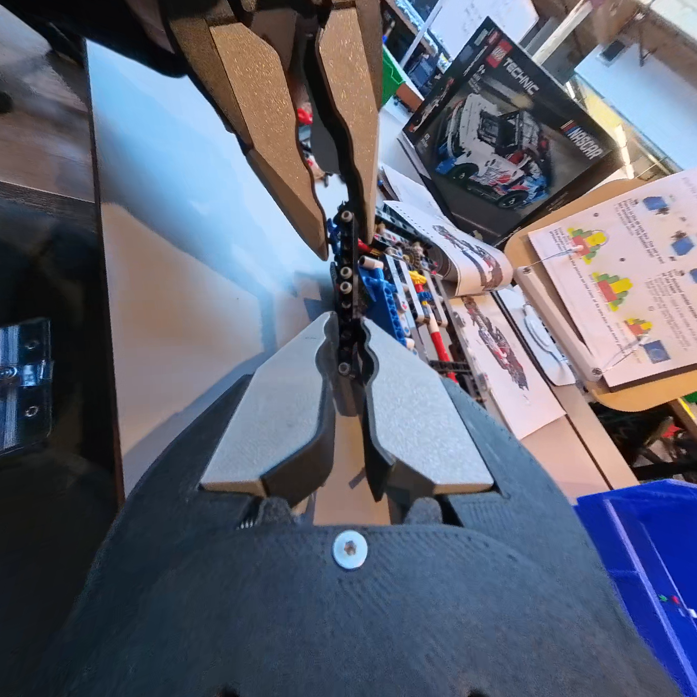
Pick the farther one: the black set box near (501, 151) or the wooden board near (520, 251).
A. the wooden board
B. the black set box
Answer: B
Based on this photo, what's the distance between the wooden board near (520, 251) and the black set box near (501, 151)?
A. 12.1 centimetres
B. 25.4 centimetres
Answer: B
Tell me the distance from the viewpoint to point (632, 530).
A. 41.5 centimetres
B. 61.6 centimetres
C. 91.2 centimetres
Answer: A
Which has the lower depth value, point (682, 111) or point (32, 190)?
A. point (32, 190)
B. point (682, 111)
Answer: A
